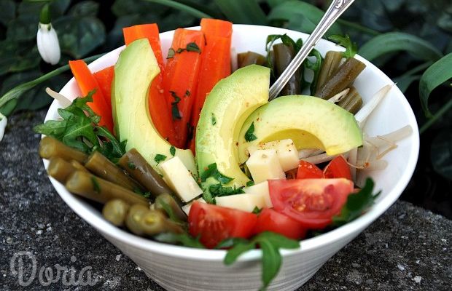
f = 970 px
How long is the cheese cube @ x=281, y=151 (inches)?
1.0 in.
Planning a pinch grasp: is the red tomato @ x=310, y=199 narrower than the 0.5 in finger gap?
Nope.
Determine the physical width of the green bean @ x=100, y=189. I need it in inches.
0.4 in.
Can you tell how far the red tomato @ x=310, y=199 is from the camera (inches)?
18.2 in.
